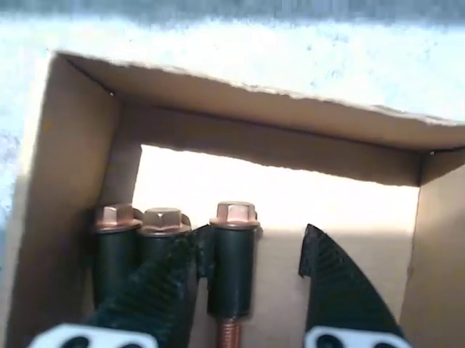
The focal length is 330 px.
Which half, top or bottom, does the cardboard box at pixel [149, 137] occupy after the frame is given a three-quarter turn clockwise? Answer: Bottom
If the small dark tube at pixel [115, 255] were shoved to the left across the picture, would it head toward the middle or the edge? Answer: The edge
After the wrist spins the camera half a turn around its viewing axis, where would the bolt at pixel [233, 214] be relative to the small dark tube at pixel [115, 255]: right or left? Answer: Left
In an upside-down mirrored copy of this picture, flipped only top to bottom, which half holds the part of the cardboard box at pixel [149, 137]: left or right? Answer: Left
